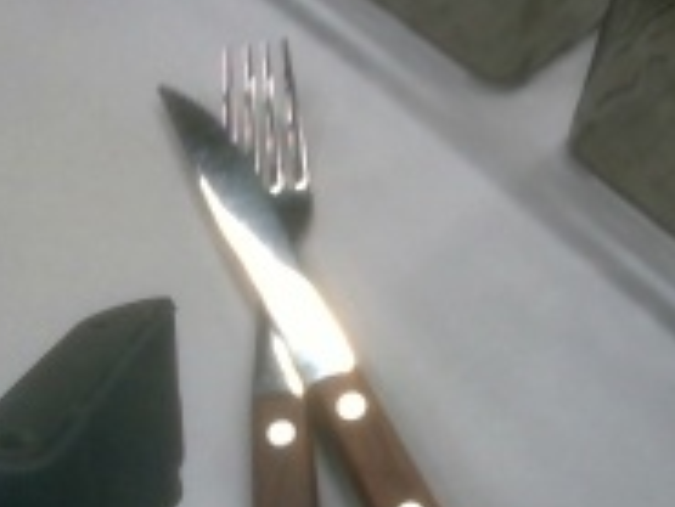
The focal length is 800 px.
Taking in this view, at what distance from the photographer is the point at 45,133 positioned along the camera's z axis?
23.5 cm

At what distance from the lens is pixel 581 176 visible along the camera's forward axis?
0.743 ft

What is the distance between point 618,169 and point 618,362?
5.5 cm

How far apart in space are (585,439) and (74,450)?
0.461ft

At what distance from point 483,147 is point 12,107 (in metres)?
0.140

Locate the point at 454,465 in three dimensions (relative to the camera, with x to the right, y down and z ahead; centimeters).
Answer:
(2.7, 4.8, 17.8)

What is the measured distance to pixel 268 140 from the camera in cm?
23.4

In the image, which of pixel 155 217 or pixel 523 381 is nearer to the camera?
pixel 523 381

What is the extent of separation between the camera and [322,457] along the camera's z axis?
0.579ft

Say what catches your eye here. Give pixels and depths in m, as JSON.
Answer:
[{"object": "wood-handled fork", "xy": [275, 403], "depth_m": 0.176}]

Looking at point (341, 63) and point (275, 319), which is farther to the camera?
point (341, 63)

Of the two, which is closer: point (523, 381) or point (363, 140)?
point (523, 381)

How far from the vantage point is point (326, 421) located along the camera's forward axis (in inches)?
6.81

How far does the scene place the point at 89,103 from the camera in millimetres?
242

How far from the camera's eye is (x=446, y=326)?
19.9 cm

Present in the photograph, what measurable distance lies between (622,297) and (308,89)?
0.112 meters

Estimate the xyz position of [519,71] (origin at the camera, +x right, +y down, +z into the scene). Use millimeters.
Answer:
(55, -55, 239)

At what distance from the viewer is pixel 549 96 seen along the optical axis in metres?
0.245
